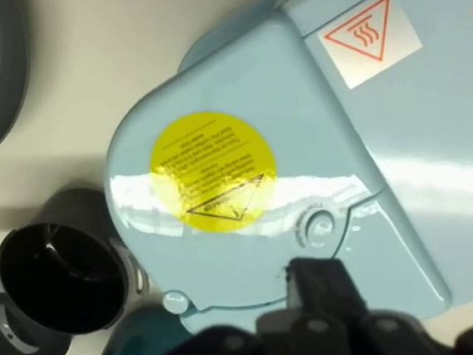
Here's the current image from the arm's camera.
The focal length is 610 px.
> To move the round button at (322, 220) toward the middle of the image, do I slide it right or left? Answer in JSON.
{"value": "left"}
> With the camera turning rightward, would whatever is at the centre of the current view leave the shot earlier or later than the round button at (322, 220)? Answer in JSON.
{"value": "earlier"}
